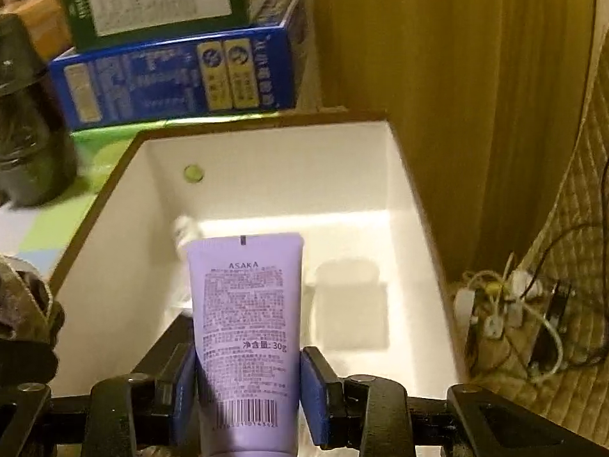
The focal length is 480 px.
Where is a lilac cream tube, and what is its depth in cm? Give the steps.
Position in the image: (246, 280)
Endpoints: (198, 363), (299, 361)
Apparent size = √((299 - 198)² + (363 - 361)²) = 101 px
Physical size ≈ 2.7 cm
Depth = focal length · physical size / apparent size = 480 · 2.7 / 101 = 12.8 cm
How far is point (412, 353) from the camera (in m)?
0.328
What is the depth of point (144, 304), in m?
0.420
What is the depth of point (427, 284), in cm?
26.9
